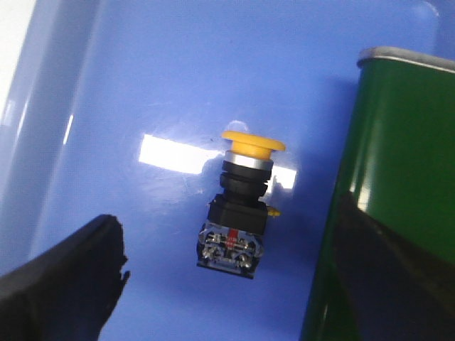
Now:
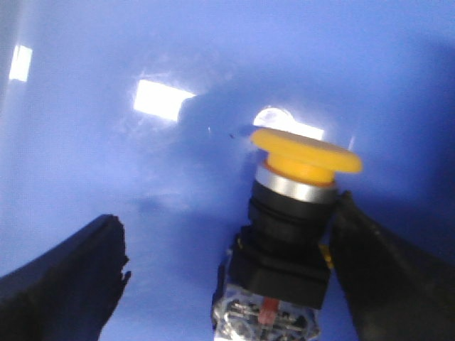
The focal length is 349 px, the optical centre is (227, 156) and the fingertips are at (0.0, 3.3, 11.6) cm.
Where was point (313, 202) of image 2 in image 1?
[258, 168]
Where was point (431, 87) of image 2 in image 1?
[332, 104]
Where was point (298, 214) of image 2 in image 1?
[248, 176]
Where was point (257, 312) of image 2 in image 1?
[225, 240]
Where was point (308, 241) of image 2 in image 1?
[255, 195]
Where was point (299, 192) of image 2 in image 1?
[249, 163]
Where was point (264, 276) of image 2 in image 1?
[227, 214]
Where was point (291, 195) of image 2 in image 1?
[245, 165]
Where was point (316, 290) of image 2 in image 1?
[260, 223]
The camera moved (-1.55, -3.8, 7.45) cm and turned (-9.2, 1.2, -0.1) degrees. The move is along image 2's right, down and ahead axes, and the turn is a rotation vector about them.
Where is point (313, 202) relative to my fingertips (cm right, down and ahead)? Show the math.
Match in image 1: (258, 168)
Lens distortion: small
With the camera's turn undone = (258, 168) rotated by (9.2, -1.2, 0.1) degrees = (251, 112)
Shift in y = 112 − 202 = -90 px
Pixels from centre = 112 − 156 = -44 px
Depth = (focal length × move down − pixels from centre × move ahead) / shift = (349 × (-3.8) − (-44) × 7.45) / (-90) = (-1326.2 − (-327.8)) / (-90) = -998.4 / (-90) = 11.1 cm
Right of the camera = (x − centre x) × depth / focal length = (313 − 227) × 11.1 / 349 = 2.7 cm
Down from the camera = (y − centre y) × depth / focal length = (202 − 156) × 11.1 / 349 = 1.5 cm
From the fingertips = (right, down, depth) − fingertips = (2.7, 1.5, 11.1) − (0.0, 3.3, 11.6) = (2.7, -1.8, -0.5) cm
Would the fingertips close on that exact spot? no
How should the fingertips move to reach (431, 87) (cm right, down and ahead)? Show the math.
Match in image 1: (332, 104)
Lens distortion: small
With the camera's turn undone = (332, 104) rotated by (9.2, -1.2, 0.1) degrees = (328, 45)
Shift in x = 328 − 431 = -103 px
Pixels from centre = 328 − 227 = 101 px
Depth = (focal length × move right − pixels from centre × move ahead) / shift = (349 × (-1.55) − 101 × 7.45) / (-103) = (-540.95 − 752.45) / (-103) = -1293.4 / (-103) = 12.6 cm
Right of the camera = (x − centre x) × depth / focal length = (431 − 227) × 12.6 / 349 = 7.4 cm
Down from the camera = (y − centre y) × depth / focal length = (87 − 156) × 12.6 / 349 = -2.5 cm
From the fingertips = (right, down, depth) − fingertips = (7.4, -2.5, 12.6) − (0.0, 3.3, 11.6) = (7.4, -5.8, 1.0) cm
Would the fingertips close on that exact spot? no
